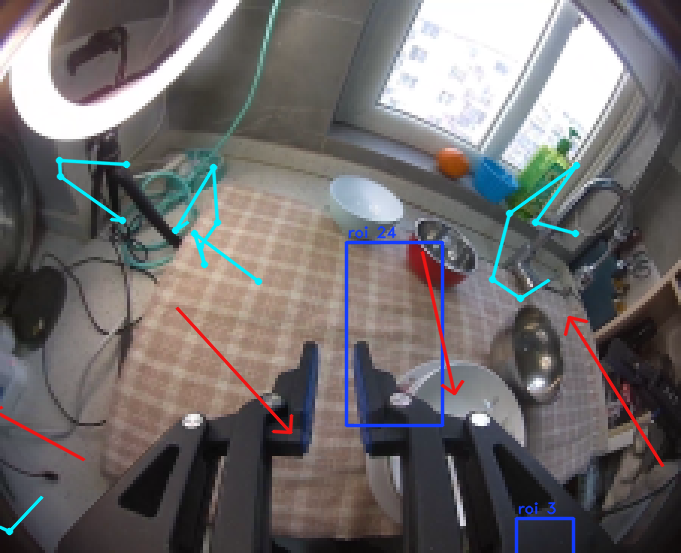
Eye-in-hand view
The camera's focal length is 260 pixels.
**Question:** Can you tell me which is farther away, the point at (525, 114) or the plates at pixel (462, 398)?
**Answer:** The farther one is the point at (525, 114).

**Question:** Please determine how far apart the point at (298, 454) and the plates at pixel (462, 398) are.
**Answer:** Estimated: 264 mm.

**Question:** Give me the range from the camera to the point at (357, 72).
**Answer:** Close to 416 mm.

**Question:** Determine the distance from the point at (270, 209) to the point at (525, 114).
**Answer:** Estimated: 634 mm.

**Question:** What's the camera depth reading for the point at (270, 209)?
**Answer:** Roughly 371 mm from the viewpoint.

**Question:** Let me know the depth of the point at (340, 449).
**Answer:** Around 218 mm.

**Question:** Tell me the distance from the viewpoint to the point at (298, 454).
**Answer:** Roughly 65 mm from the viewpoint.

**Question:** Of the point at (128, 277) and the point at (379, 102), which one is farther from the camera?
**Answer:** The point at (379, 102) is further.

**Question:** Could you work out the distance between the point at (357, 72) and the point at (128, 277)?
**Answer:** Best guess: 560 mm.

